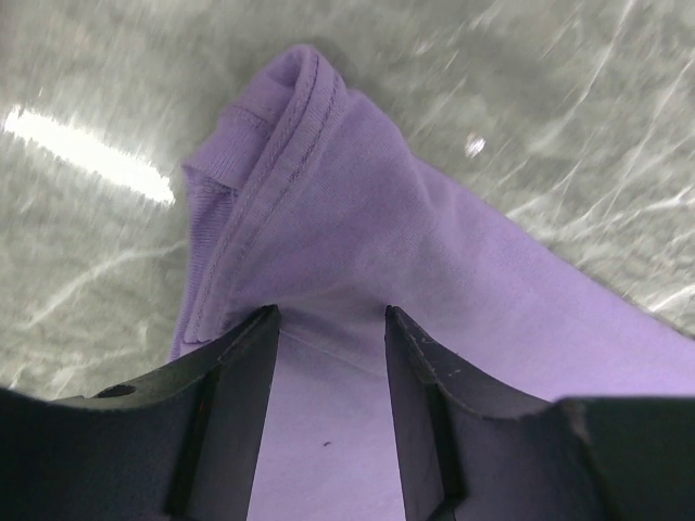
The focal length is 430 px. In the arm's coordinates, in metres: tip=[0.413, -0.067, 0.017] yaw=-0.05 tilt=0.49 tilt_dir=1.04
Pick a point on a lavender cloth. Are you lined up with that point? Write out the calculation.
Lavender cloth: pixel (319, 219)
Spot straight below the gripper: (327, 308)
Error right in the picture: about -0.003 m
Error up in the picture: about 0.035 m
Picture right, in the arm's axes = (cos(yaw), sin(yaw)) = (cos(-0.05), sin(-0.05)) = (0.999, -0.050)
Picture up, in the arm's axes = (-sin(yaw), cos(yaw)) = (0.050, 0.999)
Move = error right * picture right + error up * picture up = -0.003 * (0.999, -0.050) + 0.035 * (0.050, 0.999) = (-0.001, 0.035) m
Target = tip + move = (0.413, -0.067) + (-0.001, 0.035) = (0.412, -0.032) m
Distance to move = sqrt((-0.001)^2 + 0.035^2) = 0.035 m
Lined up (within 0.02 m)? 0.035 >= 0.02, so no
